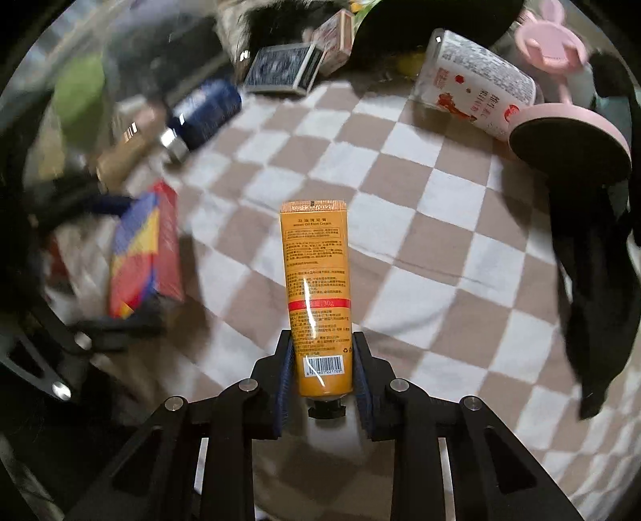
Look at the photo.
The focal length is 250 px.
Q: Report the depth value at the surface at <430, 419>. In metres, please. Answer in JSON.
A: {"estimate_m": 0.061}
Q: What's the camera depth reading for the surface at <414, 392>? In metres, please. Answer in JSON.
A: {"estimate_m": 0.073}
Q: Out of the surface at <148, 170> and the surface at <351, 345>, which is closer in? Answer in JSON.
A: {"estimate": "surface at <351, 345>"}
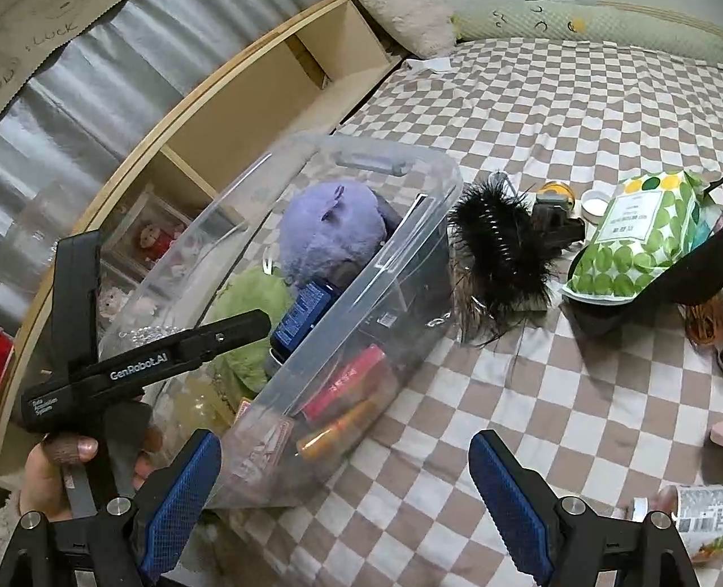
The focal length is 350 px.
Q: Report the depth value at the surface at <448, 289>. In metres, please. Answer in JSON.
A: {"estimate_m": 0.362}
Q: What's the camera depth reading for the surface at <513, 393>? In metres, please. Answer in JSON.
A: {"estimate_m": 0.319}
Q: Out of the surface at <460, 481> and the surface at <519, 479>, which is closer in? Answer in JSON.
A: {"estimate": "surface at <519, 479>"}
